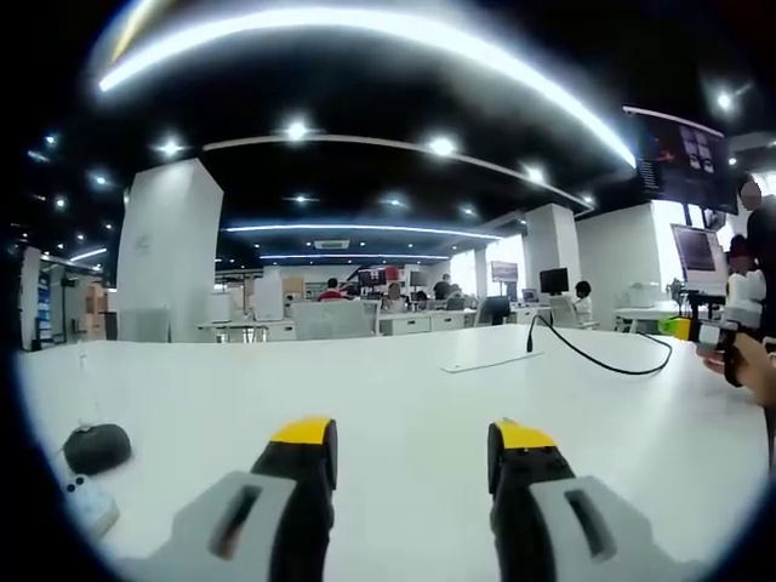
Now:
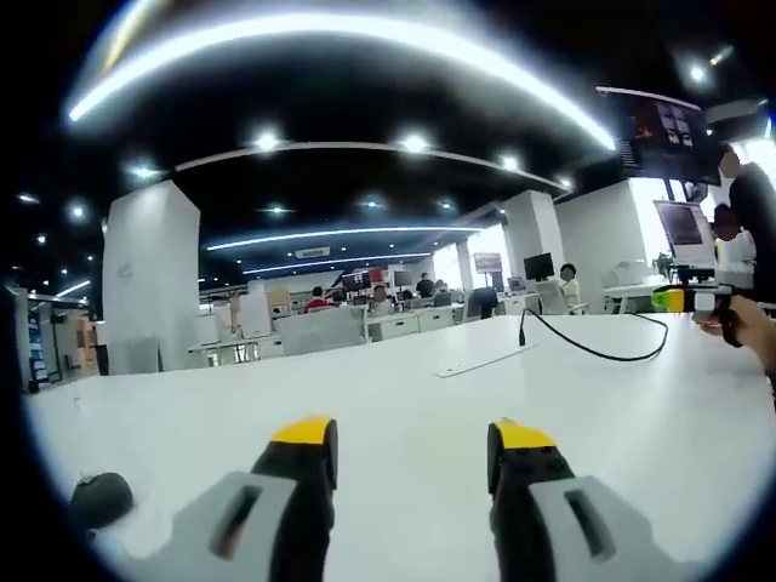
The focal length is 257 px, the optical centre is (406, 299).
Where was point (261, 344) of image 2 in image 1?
[271, 329]
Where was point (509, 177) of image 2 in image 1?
[532, 188]
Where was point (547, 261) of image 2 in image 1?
[563, 276]
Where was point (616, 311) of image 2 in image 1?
[626, 331]
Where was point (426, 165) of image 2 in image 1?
[450, 168]
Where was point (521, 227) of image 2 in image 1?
[541, 239]
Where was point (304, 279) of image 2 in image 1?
[321, 270]
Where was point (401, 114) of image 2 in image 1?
[428, 116]
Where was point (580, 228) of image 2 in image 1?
[598, 247]
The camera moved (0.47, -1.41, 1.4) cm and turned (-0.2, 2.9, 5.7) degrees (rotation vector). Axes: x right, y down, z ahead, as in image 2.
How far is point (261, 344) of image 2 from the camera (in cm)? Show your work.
Match in image 1: (271, 329)
Lens distortion: too large to triangulate
Estimated depth ≈ 197.0 cm
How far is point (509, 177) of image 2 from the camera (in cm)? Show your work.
Match in image 1: (532, 188)
Lens distortion: too large to triangulate
Estimated depth ≈ 400.0 cm
